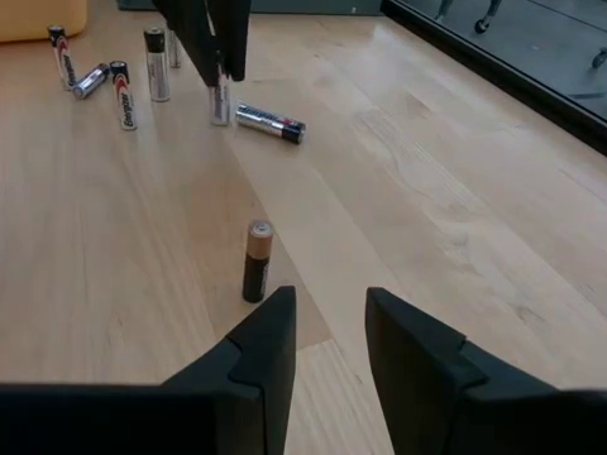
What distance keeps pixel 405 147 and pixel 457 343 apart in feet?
0.83

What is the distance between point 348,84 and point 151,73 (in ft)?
0.57

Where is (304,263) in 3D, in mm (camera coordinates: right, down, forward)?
(0, 18, 208)

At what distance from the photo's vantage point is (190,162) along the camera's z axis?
256mm

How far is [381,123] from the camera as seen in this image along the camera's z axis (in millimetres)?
332

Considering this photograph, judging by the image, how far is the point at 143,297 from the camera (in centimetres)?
17.8

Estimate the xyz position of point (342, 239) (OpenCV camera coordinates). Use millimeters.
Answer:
(21, 7, 224)

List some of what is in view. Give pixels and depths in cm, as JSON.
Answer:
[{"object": "upright copper-and-black battery", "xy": [256, 260], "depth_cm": 16.7}]

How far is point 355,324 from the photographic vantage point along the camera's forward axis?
0.18 m

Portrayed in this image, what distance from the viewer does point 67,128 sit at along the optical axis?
26.4 centimetres

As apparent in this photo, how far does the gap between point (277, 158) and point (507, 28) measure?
4323mm

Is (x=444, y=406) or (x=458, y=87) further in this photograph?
(x=458, y=87)

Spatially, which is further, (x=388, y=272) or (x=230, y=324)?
(x=388, y=272)

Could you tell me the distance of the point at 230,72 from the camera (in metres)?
0.27

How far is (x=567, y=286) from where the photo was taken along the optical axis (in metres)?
0.22

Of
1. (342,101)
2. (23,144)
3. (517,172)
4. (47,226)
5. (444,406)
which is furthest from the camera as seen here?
(342,101)

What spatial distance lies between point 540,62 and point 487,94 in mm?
3479

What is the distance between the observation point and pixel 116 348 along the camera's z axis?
159mm
